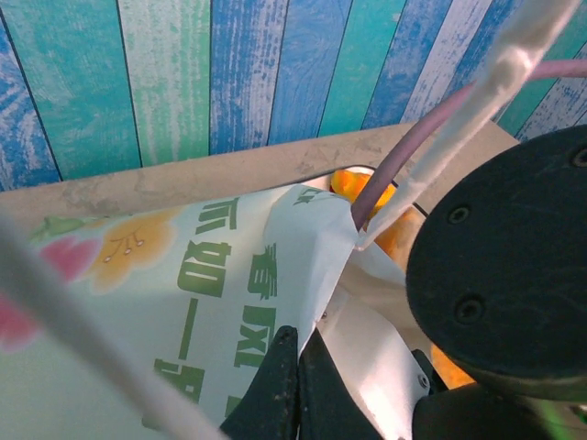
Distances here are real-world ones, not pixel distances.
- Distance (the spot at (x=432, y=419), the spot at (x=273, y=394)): 108 millimeters
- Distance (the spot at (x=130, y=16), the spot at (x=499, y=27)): 620 millimeters
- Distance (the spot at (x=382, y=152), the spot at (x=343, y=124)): 86 millimeters
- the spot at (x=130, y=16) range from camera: 357 millimeters
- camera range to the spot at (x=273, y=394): 61 millimeters
